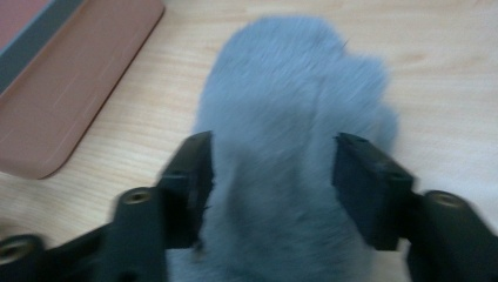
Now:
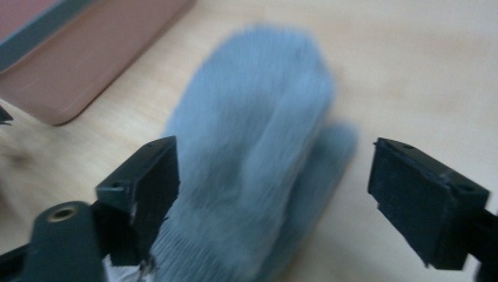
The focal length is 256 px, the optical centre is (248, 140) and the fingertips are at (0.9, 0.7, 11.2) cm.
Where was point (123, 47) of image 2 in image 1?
[102, 74]
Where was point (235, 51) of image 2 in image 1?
[248, 47]
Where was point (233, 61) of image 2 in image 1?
[249, 59]
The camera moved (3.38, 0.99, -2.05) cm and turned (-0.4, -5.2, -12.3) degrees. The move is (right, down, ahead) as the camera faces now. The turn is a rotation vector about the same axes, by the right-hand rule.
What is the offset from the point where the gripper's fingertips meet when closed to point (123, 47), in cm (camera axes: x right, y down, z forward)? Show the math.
In image 1: (102, 74)
Lens distortion: small
Without the rotation = (102, 74) rotated by (0.4, 5.2, 12.3) degrees = (147, 49)
Shift in x = 147 - 123 = 24 px
Pixels from centre = 147 - 248 = -101 px
Depth = (focal length × move right - pixels from centre × move ahead) / shift = (256 × 3.38 - (-101) × (-2.05)) / 24 = (865.28 - 207.05) / 24 = 658.23 / 24 = 27.4 cm
Right of the camera = (x - centre x) × depth / focal length = (123 - 248) × 27.4 / 256 = -13.4 cm
Down from the camera = (y - centre y) × depth / focal length = (47 - 140) × 27.4 / 256 = -10.0 cm
From the fingertips = (right, down, depth) - fingertips = (-13.4, -10.0, 27.4) - (0.9, 0.7, 11.2) = (-14.3, -10.7, 16.2) cm
Between the fingers? no
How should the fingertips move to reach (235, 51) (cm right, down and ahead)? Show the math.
In image 1: (248, 47)
Lens distortion: small
Without the rotation = (248, 47) rotated by (0.4, 5.2, 12.3) degrees = (291, 49)
Shift in x = 291 - 235 = 56 px
Pixels from centre = 291 - 248 = 43 px
Depth = (focal length × move right - pixels from centre × move ahead) / shift = (256 × 3.38 - 43 × (-2.05)) / 56 = (865.28 - (-88.15)) / 56 = 953.43 / 56 = 17.0 cm
Right of the camera = (x - centre x) × depth / focal length = (235 - 248) × 17.0 / 256 = -0.9 cm
Down from the camera = (y - centre y) × depth / focal length = (51 - 140) × 17.0 / 256 = -5.9 cm
From the fingertips = (right, down, depth) - fingertips = (-0.9, -5.9, 17.0) - (0.9, 0.7, 11.2) = (-1.8, -6.6, 5.8) cm
Between the fingers? no
